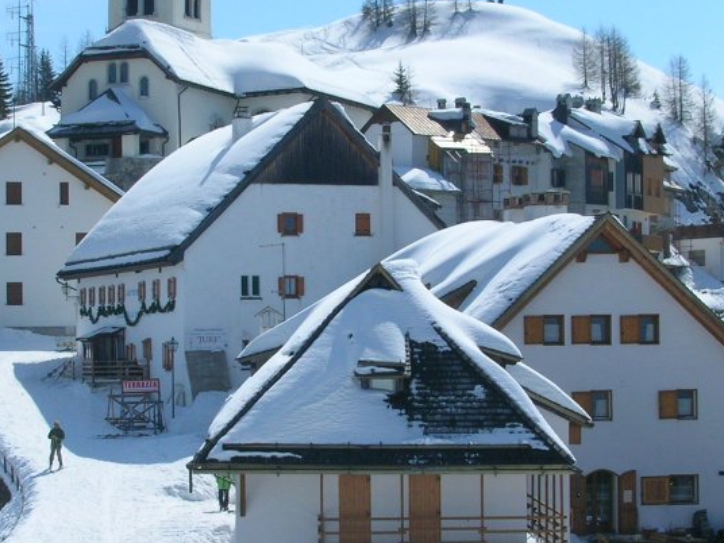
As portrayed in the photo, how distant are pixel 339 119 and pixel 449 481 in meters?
30.0

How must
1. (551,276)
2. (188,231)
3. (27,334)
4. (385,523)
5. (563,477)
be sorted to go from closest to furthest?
(385,523)
(563,477)
(551,276)
(188,231)
(27,334)

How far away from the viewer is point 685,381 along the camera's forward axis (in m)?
40.3

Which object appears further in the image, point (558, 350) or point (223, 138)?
point (223, 138)

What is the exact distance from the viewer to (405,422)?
27235mm

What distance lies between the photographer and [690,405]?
132ft

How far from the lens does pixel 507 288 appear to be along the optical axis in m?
39.5

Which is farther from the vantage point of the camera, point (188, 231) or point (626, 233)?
point (188, 231)

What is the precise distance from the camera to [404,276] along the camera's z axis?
3024 centimetres

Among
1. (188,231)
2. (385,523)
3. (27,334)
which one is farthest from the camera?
(27,334)

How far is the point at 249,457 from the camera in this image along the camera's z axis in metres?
26.6

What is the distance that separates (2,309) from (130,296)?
10.6 metres

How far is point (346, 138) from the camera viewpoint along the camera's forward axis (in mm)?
55794

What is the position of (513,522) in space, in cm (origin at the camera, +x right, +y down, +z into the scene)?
(262, 433, 2731)

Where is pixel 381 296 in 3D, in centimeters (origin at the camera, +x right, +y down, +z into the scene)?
(36, 46, 2939)

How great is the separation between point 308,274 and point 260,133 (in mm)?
5813

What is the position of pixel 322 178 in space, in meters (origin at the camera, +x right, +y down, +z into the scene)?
(-1.38, -3.21, 55.11)

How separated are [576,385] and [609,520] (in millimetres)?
3458

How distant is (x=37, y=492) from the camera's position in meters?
38.8

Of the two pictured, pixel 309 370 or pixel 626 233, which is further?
pixel 626 233

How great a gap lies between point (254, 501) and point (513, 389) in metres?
4.95

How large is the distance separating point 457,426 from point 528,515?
2552 millimetres

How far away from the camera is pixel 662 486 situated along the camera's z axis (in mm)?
39810
